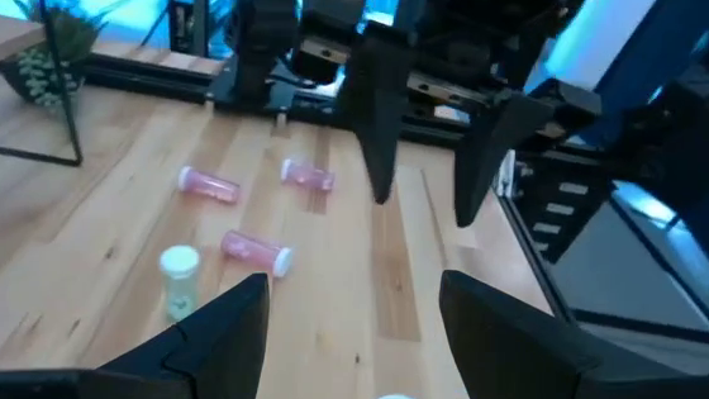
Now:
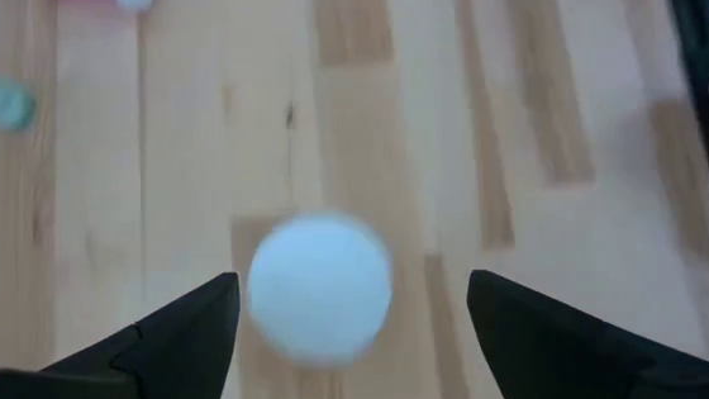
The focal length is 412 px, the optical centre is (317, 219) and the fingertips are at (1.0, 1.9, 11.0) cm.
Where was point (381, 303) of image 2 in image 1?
out of view
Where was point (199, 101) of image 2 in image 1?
[301, 338]
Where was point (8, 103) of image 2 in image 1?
[184, 305]
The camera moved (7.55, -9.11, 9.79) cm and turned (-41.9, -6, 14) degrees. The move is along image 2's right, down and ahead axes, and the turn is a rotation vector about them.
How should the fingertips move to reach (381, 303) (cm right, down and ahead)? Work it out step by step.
Match in image 1: out of view, so can't triangulate
Depth: about 12.5 cm
Right of the camera = (x - centre x) * depth / focal length = (381 - 317) * 12.5 / 412 = 1.9 cm
Down from the camera = (y - centre y) * depth / focal length = (303 - 219) * 12.5 / 412 = 2.5 cm
From the fingertips = (right, down, depth) - fingertips = (1.9, 2.5, 12.5) - (1.0, 1.9, 11.0) = (0.9, 0.6, 1.5) cm
Would the fingertips close on that exact spot? maybe
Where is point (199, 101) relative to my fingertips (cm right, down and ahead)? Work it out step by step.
Match in image 1: (301, 338)
Lens distortion: small
Corrected for the turn = (301, 338) rotated by (41.9, 6, -14) degrees = (337, 17)
Shift in x = 337 - 199 = 138 px
Pixels from centre = 337 - 317 = 20 px
Depth = (focal length * move right - pixels from centre * move ahead) / shift = (412 * 7.55 - 20 * 9.79) / 138 = (3110.6 - 195.8) / 138 = 2914.8 / 138 = 21.1 cm
Right of the camera = (x - centre x) * depth / focal length = (199 - 317) * 21.1 / 412 = -6.0 cm
Down from the camera = (y - centre y) * depth / focal length = (101 - 219) * 21.1 / 412 = -6.0 cm
From the fingertips = (right, down, depth) - fingertips = (-6.0, -6.0, 21.1) - (1.0, 1.9, 11.0) = (-7.0, -7.9, 10.1) cm
Would the fingertips close on that exact spot? no
